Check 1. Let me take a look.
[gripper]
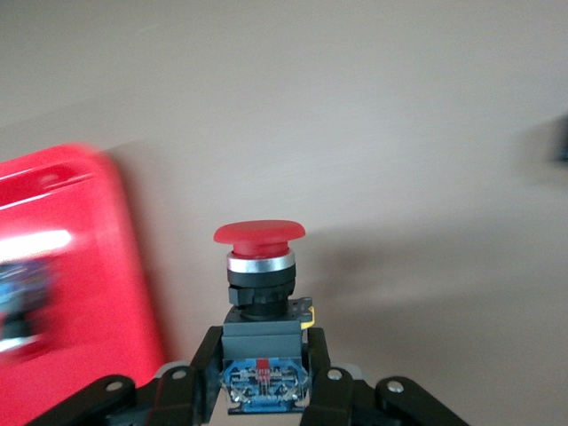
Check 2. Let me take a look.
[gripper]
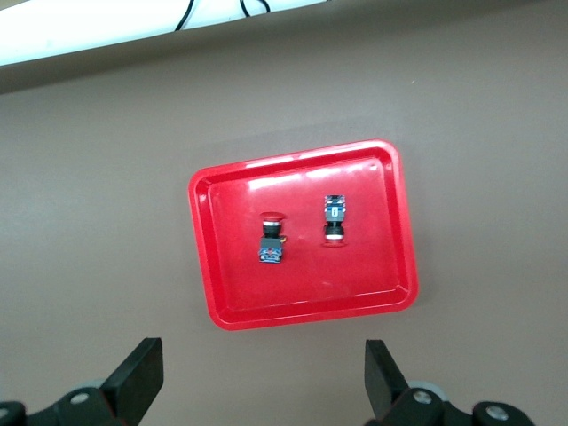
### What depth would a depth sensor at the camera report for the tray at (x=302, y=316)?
About 542 mm.

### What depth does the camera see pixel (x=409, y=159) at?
About 537 mm.

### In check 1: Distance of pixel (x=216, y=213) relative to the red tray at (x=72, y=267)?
About 135 mm.

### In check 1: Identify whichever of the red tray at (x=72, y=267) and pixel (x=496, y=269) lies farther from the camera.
The red tray at (x=72, y=267).

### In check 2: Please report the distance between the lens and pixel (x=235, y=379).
About 588 mm.

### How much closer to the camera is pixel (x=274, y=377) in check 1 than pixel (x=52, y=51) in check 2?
427 mm.

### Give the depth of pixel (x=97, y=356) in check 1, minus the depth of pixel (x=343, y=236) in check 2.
-266 mm.

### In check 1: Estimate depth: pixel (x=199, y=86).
About 268 mm.

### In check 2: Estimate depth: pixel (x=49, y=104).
About 593 mm.

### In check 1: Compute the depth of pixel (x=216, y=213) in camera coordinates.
About 268 mm.

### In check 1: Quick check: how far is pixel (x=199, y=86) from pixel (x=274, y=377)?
About 221 mm.

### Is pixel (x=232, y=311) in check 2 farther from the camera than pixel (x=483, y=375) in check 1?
Yes.

